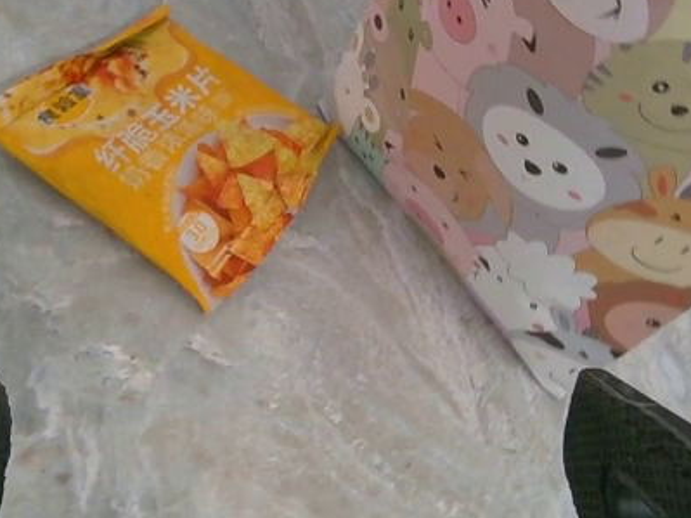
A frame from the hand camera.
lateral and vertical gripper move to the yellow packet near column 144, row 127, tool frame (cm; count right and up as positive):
[-7.1, -6.6]
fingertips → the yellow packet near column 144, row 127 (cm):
26.9
